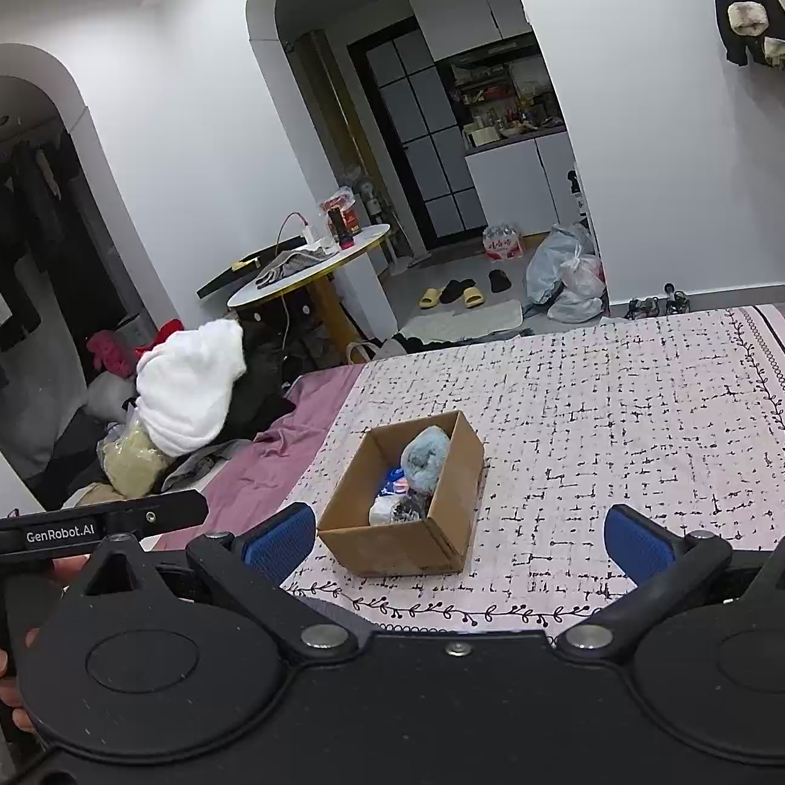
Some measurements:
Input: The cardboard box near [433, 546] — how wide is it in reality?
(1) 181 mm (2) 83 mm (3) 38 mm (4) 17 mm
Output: (1)
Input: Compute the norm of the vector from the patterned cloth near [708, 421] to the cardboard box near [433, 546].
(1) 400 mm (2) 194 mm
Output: (1)
